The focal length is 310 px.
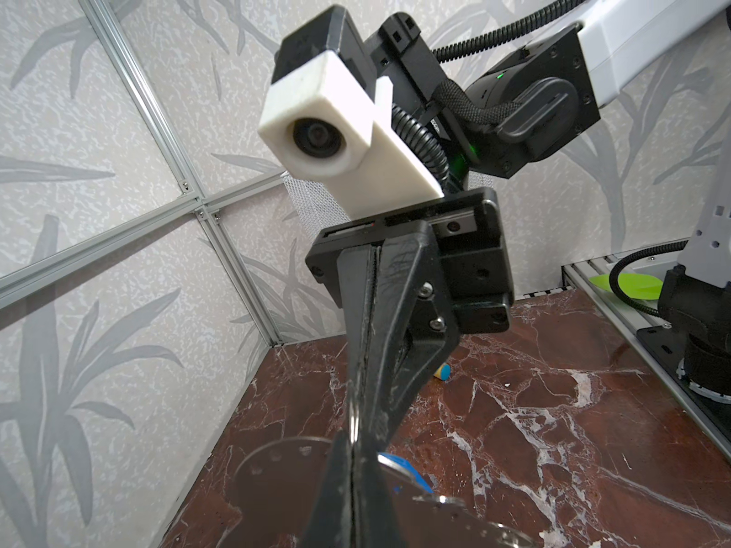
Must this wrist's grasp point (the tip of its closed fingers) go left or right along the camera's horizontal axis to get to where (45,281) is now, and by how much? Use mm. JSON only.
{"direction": "left", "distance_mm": 410}

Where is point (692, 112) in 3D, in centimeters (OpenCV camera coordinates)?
(54.1, -25.1, 53.0)

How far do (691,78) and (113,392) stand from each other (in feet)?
3.381

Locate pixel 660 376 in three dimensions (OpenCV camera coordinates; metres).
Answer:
(0.380, 0.124, 0.412)

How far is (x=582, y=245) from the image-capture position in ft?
2.133

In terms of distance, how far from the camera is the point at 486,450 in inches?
16.09

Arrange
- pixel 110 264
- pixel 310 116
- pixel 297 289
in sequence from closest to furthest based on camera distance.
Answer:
pixel 310 116, pixel 110 264, pixel 297 289

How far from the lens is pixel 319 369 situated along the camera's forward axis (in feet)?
2.147

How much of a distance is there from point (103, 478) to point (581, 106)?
67.9 cm

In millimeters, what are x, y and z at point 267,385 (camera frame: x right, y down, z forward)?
(-218, 228, 669)

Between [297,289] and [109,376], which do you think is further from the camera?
[297,289]

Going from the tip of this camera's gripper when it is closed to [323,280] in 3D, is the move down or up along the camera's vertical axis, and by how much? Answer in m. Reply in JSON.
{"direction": "up", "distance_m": 0.047}

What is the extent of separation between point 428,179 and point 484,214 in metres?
0.031

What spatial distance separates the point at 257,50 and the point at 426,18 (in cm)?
31.1

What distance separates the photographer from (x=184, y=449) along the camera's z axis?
0.554 meters

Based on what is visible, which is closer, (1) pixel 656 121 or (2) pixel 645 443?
(2) pixel 645 443

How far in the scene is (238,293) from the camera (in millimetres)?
779

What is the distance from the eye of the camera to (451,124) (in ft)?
0.678

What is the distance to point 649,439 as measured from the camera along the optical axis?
0.362 metres

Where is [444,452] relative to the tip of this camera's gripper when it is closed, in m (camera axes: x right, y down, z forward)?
(0.110, 0.176, 0.329)

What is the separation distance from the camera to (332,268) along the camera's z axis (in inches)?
6.63

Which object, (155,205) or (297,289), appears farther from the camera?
(297,289)

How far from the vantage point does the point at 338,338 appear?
73.2 cm

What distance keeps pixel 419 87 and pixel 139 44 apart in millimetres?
692

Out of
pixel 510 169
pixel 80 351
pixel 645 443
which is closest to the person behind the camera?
pixel 510 169

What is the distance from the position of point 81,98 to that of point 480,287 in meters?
0.712

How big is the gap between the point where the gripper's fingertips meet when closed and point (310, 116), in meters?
0.103
